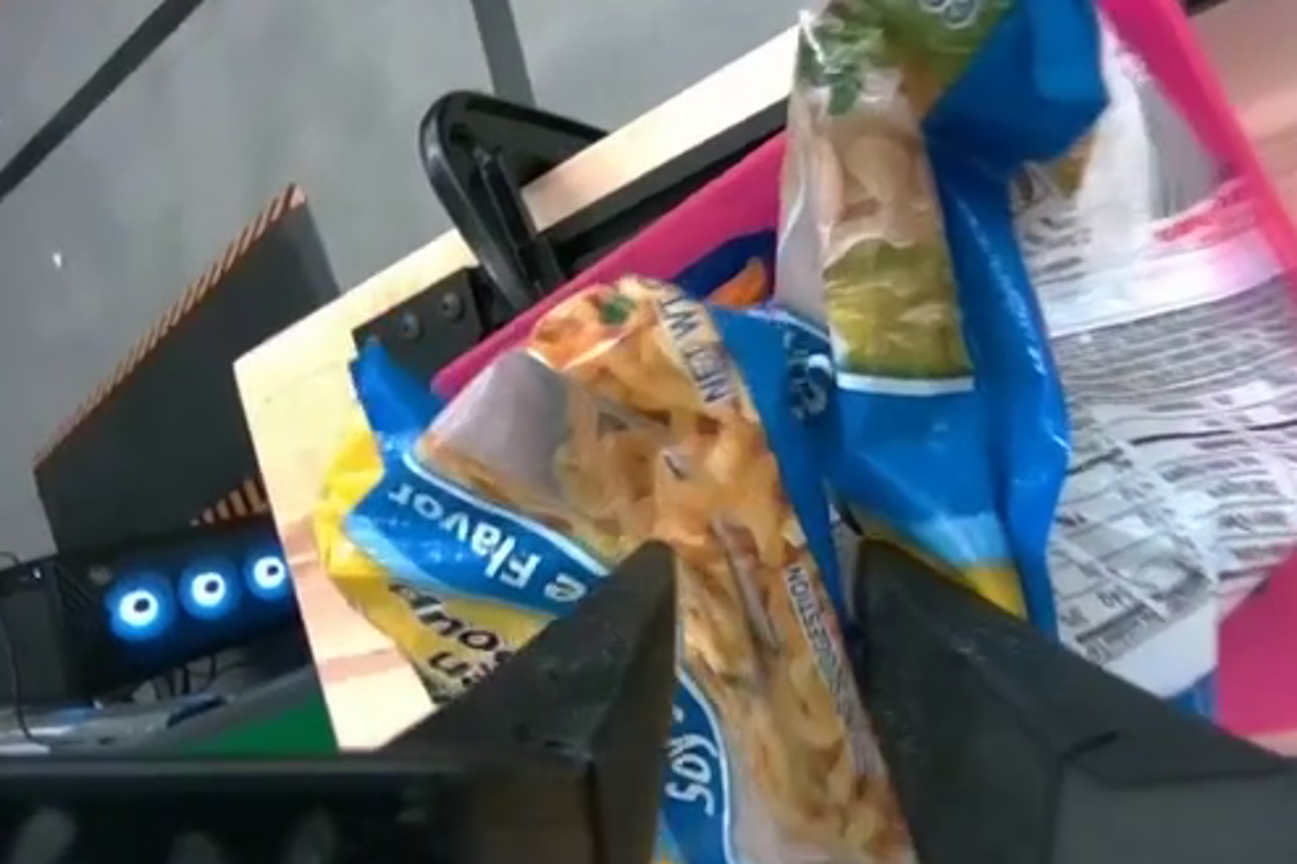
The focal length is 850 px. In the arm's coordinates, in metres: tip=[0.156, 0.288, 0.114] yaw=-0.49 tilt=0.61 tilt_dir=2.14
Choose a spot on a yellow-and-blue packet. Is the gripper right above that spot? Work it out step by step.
Yellow-and-blue packet: pixel (683, 552)
Spot straight below the gripper: (768, 576)
Gap right in the picture ≈ -0.008 m
Gap up in the picture ≈ 0.004 m
Picture right, in the arm's axes = (cos(yaw), sin(yaw)) = (cos(-0.49), sin(-0.49)) = (0.882, -0.471)
Picture up, in the arm's axes = (-sin(yaw), cos(yaw)) = (0.471, 0.882)
Move = gap right × picture right + gap up × picture up = -0.008 × (0.882, -0.471) + 0.004 × (0.471, 0.882) = (-0.005, 0.007) m
New position = tip + move = (0.156, 0.288) + (-0.005, 0.007) = (0.151, 0.295) m
Distance to move = √((-0.005)² + 0.007²) = 0.009 m
Lined up (within 0.02 m)? 0.009 < 0.02, so yes
